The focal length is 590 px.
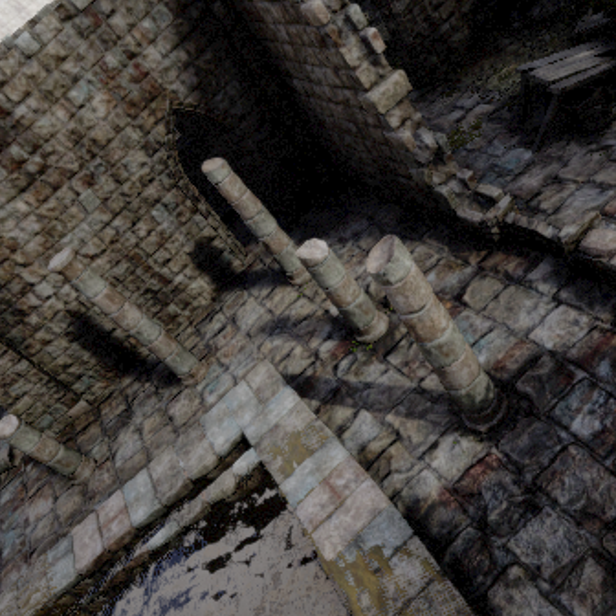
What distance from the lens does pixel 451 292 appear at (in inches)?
428

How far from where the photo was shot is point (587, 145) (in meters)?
11.5

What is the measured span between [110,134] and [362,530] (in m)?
10.9

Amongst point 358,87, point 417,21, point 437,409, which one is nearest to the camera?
point 437,409

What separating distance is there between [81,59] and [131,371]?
24.6ft

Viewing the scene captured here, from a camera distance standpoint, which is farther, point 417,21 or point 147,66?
point 417,21

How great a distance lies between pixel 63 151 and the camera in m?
14.2

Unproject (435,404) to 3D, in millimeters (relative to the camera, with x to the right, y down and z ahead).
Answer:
(2073, 1580, 9173)

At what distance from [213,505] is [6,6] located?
56.4 m

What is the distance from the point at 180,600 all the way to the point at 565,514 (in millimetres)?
6699

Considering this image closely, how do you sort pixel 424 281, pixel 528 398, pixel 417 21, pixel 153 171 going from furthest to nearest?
pixel 417 21
pixel 153 171
pixel 528 398
pixel 424 281

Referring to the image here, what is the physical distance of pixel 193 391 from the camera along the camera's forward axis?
45.2ft

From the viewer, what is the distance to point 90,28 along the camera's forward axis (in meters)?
13.6

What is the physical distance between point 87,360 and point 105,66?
23.2ft

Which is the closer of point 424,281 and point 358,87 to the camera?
point 424,281

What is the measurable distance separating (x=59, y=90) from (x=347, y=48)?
6757mm

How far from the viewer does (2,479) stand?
16.2 m

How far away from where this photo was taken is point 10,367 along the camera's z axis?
1490cm

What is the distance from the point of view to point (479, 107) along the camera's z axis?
49.2ft

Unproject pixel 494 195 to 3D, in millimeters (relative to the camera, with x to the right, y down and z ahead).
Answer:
(3447, -2012, 10755)

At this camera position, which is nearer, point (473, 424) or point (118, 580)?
point (473, 424)

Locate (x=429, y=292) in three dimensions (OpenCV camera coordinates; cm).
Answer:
(149, -16, 699)

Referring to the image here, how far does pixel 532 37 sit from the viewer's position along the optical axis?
1558cm
